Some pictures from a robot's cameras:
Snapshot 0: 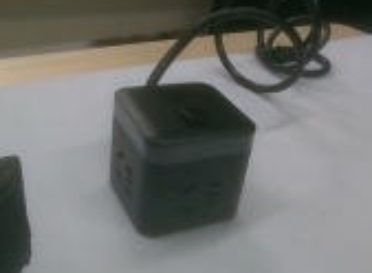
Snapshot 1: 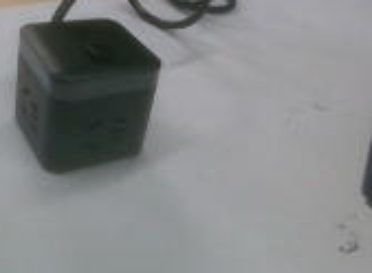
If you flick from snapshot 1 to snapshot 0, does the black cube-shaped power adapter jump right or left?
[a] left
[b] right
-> [b]
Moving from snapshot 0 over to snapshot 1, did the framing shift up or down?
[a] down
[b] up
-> [a]
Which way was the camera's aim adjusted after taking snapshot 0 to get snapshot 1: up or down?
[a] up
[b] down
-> [b]
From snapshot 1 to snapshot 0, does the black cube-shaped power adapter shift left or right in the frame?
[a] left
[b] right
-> [b]
